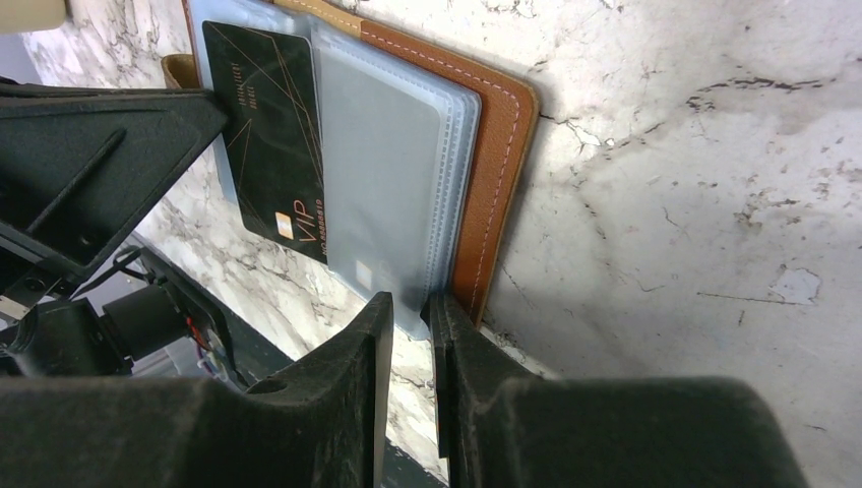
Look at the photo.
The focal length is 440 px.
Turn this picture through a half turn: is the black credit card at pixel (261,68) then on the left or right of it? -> right
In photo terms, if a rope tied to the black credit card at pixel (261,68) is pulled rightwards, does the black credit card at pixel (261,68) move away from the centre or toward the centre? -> toward the centre
